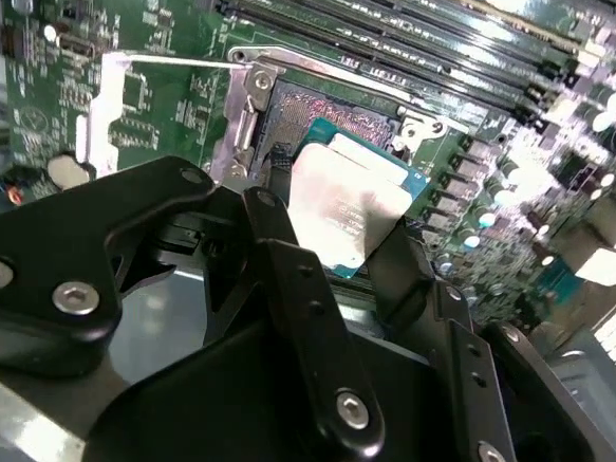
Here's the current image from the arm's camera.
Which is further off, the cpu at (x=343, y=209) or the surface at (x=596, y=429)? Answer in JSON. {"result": "cpu at (x=343, y=209)"}
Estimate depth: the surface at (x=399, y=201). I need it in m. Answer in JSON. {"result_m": 0.145}
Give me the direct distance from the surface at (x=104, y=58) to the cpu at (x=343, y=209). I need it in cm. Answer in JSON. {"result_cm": 9.2}
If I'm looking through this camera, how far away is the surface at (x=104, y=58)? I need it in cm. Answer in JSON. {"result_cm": 13.2}
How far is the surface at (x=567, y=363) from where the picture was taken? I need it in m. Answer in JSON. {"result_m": 0.218}
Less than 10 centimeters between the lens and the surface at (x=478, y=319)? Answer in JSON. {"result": false}
